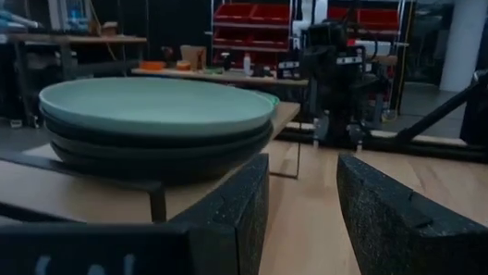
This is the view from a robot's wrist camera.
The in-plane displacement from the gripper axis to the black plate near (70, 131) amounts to 0.153 m left and 0.022 m down.
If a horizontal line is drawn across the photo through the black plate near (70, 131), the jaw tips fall below it.
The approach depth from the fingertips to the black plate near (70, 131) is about 0.089 m.
